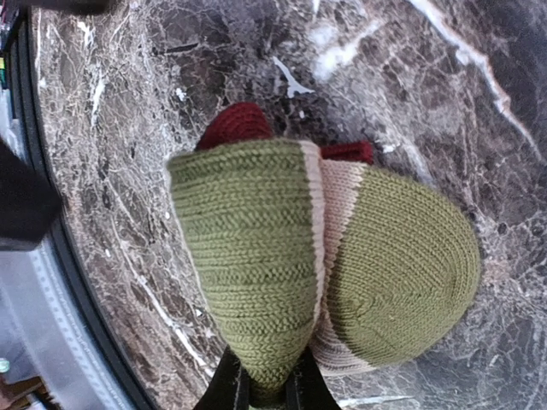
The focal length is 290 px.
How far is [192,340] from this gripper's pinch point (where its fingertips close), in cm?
5.9

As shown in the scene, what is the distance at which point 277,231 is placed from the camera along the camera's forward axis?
0.204 ft

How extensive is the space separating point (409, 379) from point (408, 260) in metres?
0.06

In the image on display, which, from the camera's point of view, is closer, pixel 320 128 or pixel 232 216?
pixel 232 216

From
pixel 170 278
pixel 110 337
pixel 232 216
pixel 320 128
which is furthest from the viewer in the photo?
pixel 110 337

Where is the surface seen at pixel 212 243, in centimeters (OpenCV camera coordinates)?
(-1.2, 0.9, 6.5)

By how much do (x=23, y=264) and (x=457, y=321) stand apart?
390 millimetres

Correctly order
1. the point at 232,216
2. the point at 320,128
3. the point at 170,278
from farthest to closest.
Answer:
1. the point at 170,278
2. the point at 320,128
3. the point at 232,216

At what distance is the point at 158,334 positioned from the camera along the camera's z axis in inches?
5.86

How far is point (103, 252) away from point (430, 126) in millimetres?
175

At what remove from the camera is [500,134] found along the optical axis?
6.2cm

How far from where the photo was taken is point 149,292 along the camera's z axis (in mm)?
143

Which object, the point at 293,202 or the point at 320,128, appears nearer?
the point at 293,202

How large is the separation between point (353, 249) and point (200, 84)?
3.14 inches

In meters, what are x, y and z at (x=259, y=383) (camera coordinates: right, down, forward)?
(-0.002, 0.047, 0.067)

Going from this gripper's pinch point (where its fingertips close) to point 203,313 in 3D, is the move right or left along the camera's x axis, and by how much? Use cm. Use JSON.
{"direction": "left", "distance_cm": 2.9}

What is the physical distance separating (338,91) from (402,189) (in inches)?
1.38

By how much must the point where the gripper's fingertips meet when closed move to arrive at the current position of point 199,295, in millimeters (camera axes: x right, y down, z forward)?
(-30, -12, 31)

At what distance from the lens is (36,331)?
12.19 inches

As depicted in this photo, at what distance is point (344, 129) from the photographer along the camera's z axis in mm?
83

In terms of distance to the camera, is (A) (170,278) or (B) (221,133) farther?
(A) (170,278)

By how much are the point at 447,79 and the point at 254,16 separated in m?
0.07

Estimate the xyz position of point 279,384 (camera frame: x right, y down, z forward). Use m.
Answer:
(0.003, 0.047, 0.067)

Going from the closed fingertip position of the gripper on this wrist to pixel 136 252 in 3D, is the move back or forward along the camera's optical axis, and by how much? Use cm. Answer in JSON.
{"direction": "forward", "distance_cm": 4.7}

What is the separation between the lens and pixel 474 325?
74mm

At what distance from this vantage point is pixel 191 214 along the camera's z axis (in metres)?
0.07

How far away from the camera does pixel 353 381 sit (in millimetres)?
98
